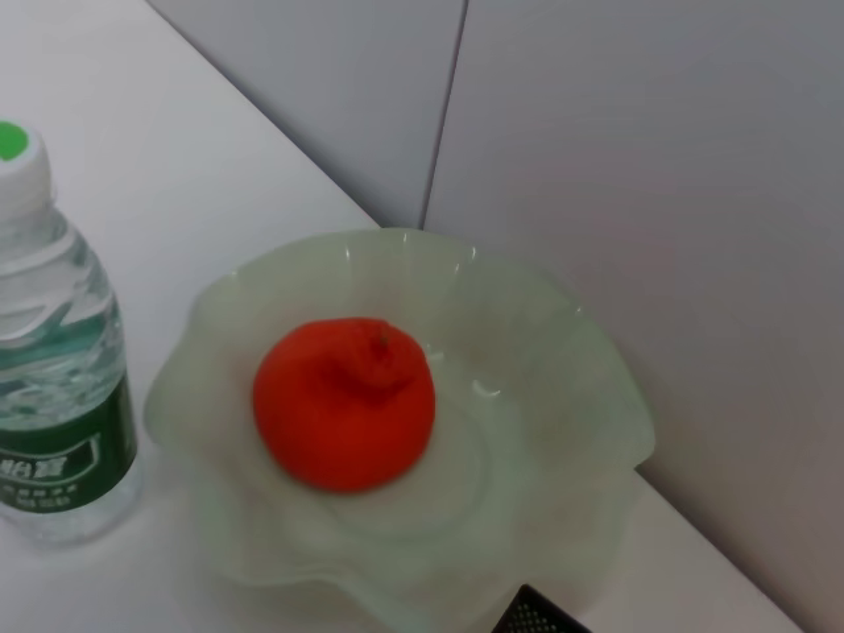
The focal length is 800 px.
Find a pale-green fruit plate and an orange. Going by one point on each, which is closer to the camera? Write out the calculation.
Pale-green fruit plate: at (554, 397), depth ≈ 40.0 cm
Orange: at (346, 402), depth ≈ 34.6 cm
Comparison: 34.6 < 40.0
Closer to the camera: orange
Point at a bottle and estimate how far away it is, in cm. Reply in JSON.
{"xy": [53, 383], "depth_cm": 26.5}
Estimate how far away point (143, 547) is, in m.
0.340
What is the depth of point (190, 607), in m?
0.325
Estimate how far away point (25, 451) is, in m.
0.282
